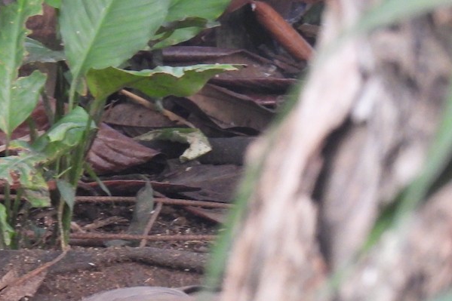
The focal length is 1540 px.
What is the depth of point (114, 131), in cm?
179.6
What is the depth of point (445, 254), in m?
0.674
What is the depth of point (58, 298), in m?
1.558
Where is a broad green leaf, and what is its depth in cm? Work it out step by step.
Pixel: (154, 80)
Opposite edges: (87, 83), (235, 67)
Span in the image = sqrt((235 - 87)^2 + (83 - 67)^2) = 149 px
Actual span: about 14.6 cm
Depth = focal length * actual span / span in the image = 1540 * 14.6 / 149 = 150.9 cm
